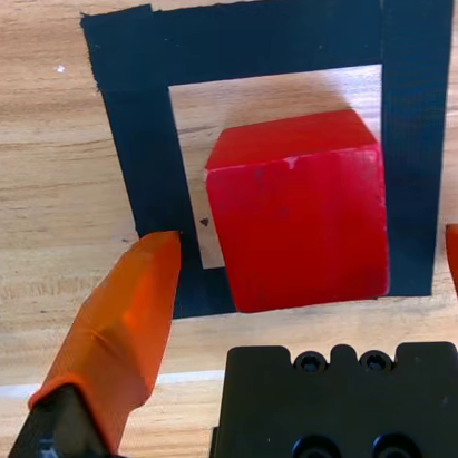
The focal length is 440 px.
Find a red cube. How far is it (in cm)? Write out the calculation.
Pixel: (295, 183)
Edge pixels: (214, 221), (384, 200)
Span in the image = √((384 - 214)² + (221 - 200)²) = 171 px
Physical span ≈ 4.0 cm
Depth = focal length · physical span / span in the image = 440 · 4.0 / 171 = 10.3 cm
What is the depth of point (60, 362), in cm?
8.4
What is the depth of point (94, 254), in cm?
15.1
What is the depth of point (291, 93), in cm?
12.9
